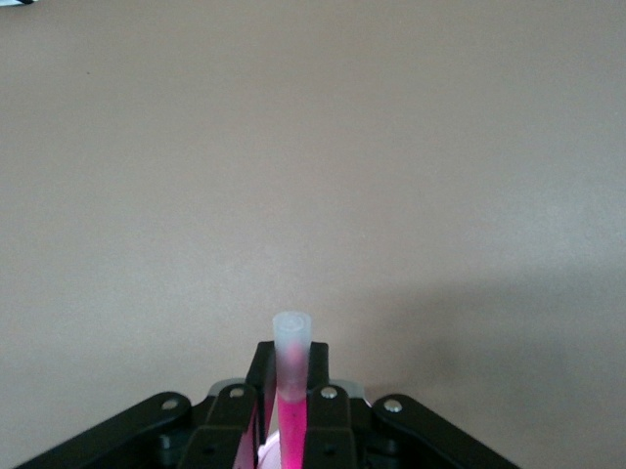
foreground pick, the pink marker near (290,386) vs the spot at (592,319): the pink marker near (290,386)
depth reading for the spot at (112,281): 334 millimeters
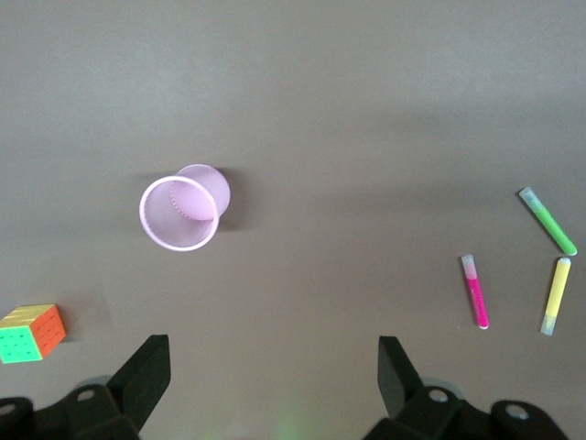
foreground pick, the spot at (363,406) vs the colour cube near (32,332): the colour cube near (32,332)
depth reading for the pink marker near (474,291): 539 millimeters
